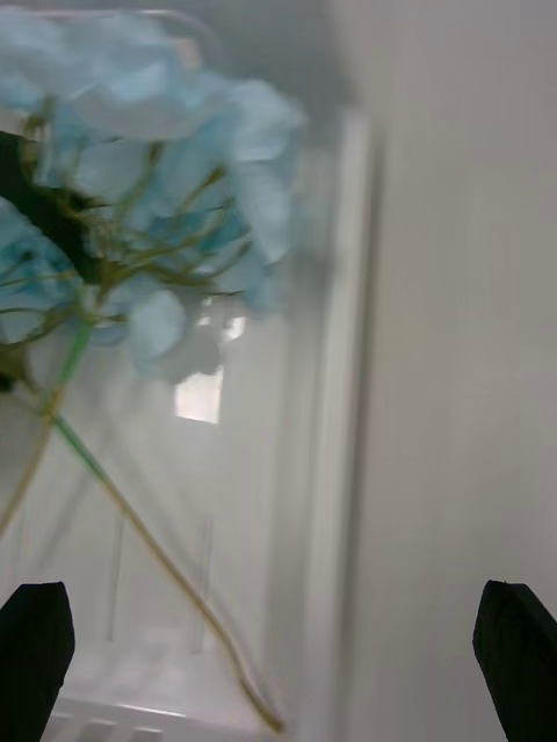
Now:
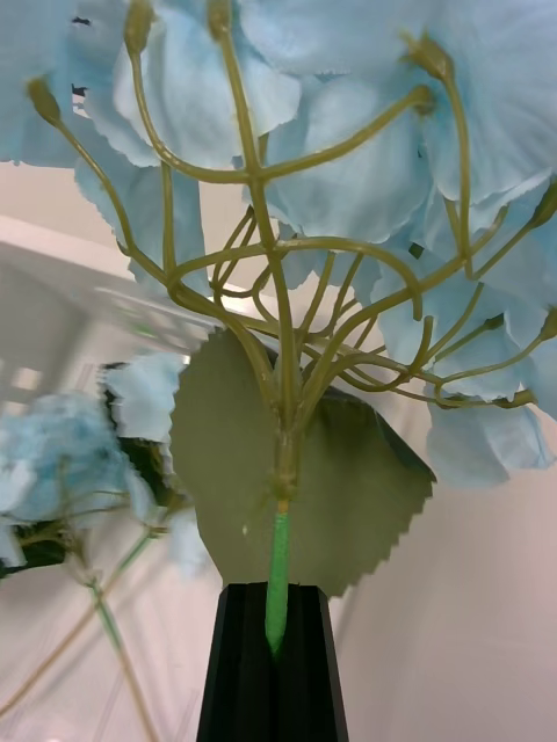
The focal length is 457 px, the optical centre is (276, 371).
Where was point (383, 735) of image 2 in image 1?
[445, 506]
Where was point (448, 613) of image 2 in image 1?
[489, 352]
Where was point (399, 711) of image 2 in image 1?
[458, 475]
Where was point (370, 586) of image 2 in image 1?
[389, 346]
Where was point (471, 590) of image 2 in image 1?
[510, 318]
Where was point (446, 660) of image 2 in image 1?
[499, 404]
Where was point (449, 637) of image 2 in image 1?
[497, 377]
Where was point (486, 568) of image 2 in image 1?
[522, 289]
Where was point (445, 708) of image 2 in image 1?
[510, 458]
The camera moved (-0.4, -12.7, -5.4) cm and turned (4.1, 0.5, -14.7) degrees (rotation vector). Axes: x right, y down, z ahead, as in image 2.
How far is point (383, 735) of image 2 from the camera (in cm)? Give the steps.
Match in image 1: (445, 506)
Lens distortion: too large to triangulate
Estimated depth ~ 29.3 cm
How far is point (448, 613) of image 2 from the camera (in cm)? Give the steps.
Match in image 1: (489, 352)
Lens distortion: small
Without the rotation = (489, 352) rotated by (-4.1, -0.5, 14.7) degrees = (479, 439)
Disparity in y = 439 - 613 = -174 px
Pixels from centre = 439 - 371 = 68 px
Depth = (focal length * move down - pixels from centre * move ahead) / disparity = (457 * (-12.7) - 68 * (-5.4)) / (-174) = (-5803.9 - (-367.2)) / (-174) = -5436.7 / (-174) = 31.2 cm
